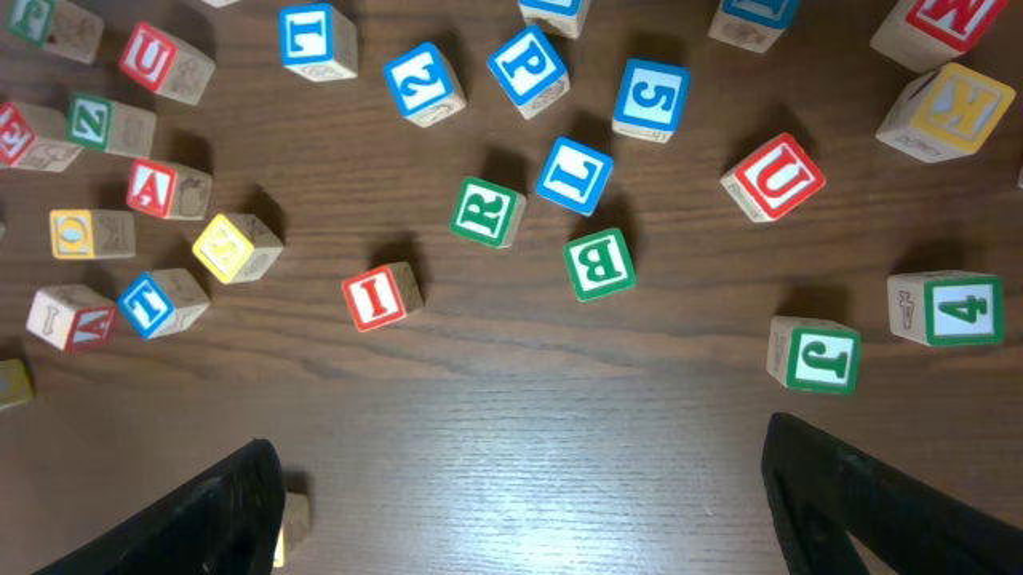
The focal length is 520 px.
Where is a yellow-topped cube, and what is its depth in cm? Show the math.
Position in the image: (235, 248)
Endpoints: (211, 221), (264, 274)
Span in the image = sqrt((264 - 211)**2 + (274 - 221)**2) = 75 px
Real span ~ 4.2 cm
Depth = focal length * real span / span in the image = 520 * 4.2 / 75 = 29.1 cm
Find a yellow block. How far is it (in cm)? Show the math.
Position in the image: (961, 112)
Endpoints: (930, 91), (996, 124)
Span in the image = sqrt((996 - 930)**2 + (124 - 91)**2) = 74 px
Real span ~ 3.0 cm
Depth = focal length * real span / span in the image = 520 * 3.0 / 74 = 21.1 cm
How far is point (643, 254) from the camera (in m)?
0.280
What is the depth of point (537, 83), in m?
0.253
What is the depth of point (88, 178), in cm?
34.1
